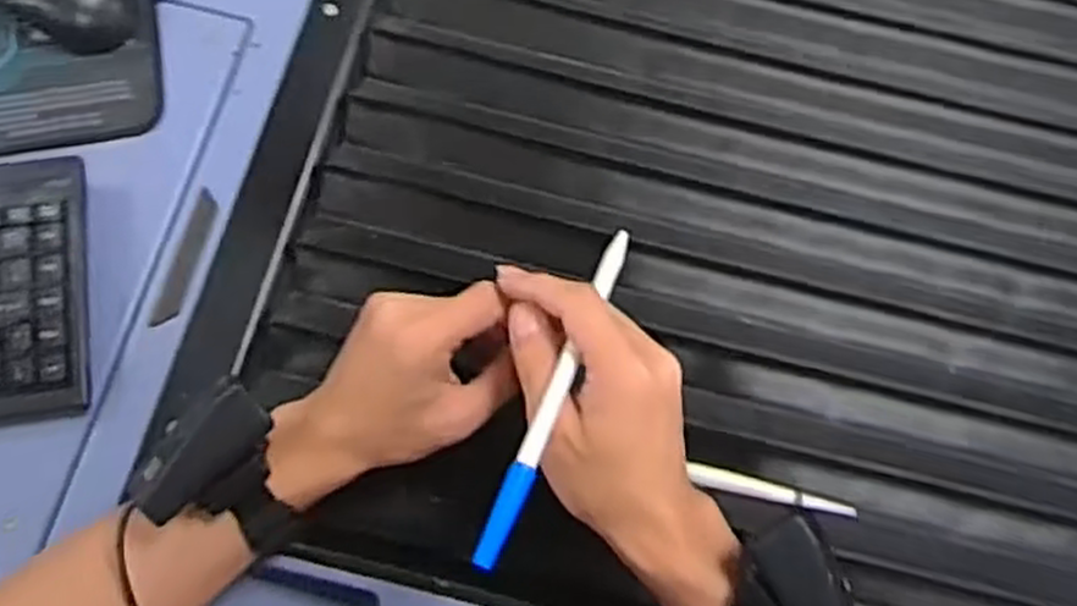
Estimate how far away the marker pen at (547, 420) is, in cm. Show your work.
Opposite edges: (626, 229), (481, 569)
Physical size across the line of sight: about 16.9 cm
Size in pixels = sqrt((626 - 481)^2 + (569 - 229)^2) = 370 px
Focal length: about 960 px
Depth = focal length * physical size / size in pixels = 960 * 16.9 / 370 = 43.8 cm
